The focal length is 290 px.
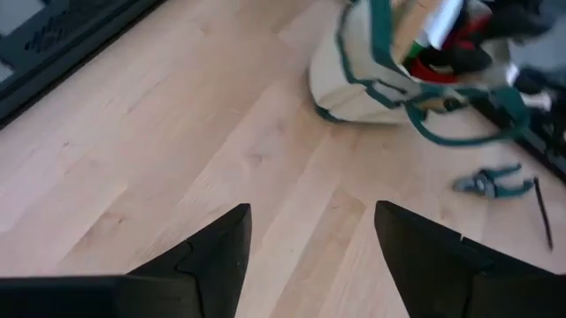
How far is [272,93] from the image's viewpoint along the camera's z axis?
0.358 meters

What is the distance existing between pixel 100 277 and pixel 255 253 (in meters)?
0.273

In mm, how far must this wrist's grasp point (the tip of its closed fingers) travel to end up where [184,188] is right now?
213

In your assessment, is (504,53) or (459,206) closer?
(504,53)

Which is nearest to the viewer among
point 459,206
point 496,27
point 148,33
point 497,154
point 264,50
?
point 496,27

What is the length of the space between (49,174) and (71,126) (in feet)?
0.157

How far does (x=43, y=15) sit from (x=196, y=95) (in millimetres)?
157

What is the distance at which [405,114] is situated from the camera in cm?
32.5

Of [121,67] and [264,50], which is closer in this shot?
[121,67]

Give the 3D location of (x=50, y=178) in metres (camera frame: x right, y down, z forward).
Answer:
(-0.208, 0.015, 0.251)

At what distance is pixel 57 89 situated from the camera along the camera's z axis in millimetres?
272

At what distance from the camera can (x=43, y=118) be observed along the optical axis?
10.29 inches

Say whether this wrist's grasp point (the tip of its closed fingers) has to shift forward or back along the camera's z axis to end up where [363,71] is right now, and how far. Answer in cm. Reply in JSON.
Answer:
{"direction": "forward", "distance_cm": 16.3}

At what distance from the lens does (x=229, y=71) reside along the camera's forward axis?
34.4 centimetres

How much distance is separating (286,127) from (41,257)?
26.4 cm

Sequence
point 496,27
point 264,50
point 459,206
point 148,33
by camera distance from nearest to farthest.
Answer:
point 496,27
point 148,33
point 264,50
point 459,206

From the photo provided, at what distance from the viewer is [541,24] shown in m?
0.262

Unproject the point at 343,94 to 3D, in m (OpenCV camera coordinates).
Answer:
(0.064, -0.074, 0.313)

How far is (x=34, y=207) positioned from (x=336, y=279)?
0.977 ft

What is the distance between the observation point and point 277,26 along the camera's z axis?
0.388 meters

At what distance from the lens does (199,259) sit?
0.211 feet

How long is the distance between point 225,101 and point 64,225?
195mm

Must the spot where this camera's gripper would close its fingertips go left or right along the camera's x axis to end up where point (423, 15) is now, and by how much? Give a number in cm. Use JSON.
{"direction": "right", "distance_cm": 10.2}

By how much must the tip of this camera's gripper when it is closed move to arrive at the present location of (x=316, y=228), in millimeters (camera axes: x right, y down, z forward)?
(25, 57, 220)

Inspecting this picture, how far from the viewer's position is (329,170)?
357 millimetres

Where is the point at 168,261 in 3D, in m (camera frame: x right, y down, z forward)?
(-0.026, 0.022, 0.064)

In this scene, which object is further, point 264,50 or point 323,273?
point 264,50
